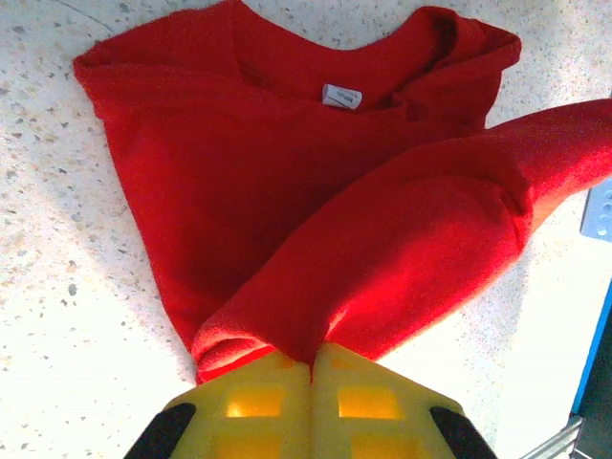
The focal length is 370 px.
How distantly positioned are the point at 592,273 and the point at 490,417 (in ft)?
0.846

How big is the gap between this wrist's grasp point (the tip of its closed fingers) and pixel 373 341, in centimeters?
4.0

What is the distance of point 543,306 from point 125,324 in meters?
0.471

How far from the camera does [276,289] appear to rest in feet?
0.376

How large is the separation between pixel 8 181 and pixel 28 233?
0.022 metres

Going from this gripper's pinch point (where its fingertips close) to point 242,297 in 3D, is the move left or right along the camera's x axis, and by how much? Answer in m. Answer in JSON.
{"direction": "left", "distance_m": 0.022}

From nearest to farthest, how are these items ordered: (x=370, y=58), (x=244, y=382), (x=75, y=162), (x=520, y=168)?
(x=244, y=382), (x=520, y=168), (x=75, y=162), (x=370, y=58)

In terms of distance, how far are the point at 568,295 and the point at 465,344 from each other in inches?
8.91

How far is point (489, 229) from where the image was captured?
131mm

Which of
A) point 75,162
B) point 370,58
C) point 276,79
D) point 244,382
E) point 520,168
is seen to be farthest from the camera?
point 370,58

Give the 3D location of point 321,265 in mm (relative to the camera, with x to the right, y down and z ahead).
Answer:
(5, 12, 120)

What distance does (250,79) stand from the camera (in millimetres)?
180

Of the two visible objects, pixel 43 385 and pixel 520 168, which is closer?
pixel 520 168

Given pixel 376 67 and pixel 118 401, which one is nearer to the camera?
pixel 118 401

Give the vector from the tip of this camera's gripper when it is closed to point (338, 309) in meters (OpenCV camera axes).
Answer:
(0.008, -0.012, 0.011)

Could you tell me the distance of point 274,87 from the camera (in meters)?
0.188

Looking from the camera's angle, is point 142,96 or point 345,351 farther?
point 142,96

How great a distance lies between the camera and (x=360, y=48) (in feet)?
0.709

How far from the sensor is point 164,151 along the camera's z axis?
0.528 feet

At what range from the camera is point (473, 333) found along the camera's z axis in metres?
0.376

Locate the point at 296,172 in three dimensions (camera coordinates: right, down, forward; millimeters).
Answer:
(-5, -30, 197)

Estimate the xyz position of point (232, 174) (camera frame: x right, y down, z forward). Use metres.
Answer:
(-0.035, -0.026, 0.179)

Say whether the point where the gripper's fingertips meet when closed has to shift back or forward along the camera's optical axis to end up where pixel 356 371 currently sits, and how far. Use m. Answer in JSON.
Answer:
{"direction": "back", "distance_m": 0.018}

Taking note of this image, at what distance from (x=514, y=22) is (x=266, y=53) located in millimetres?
233

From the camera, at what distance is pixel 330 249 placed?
4.97 inches

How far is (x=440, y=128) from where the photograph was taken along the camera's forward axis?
0.778 feet

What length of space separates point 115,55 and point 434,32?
19.1cm
